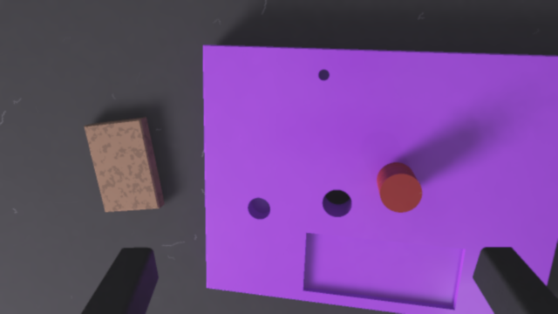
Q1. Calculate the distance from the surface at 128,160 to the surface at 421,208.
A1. 6.2 in.

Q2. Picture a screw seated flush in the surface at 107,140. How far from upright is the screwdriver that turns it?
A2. 0 deg.

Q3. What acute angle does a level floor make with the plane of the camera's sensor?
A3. 17 deg.

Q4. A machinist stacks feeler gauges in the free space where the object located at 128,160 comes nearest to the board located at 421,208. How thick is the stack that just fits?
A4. 1.2 in.

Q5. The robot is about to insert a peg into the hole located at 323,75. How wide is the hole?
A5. 0.2 in.

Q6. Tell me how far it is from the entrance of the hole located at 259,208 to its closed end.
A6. 0.3 in.

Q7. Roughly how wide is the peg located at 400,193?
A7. 0.7 in.

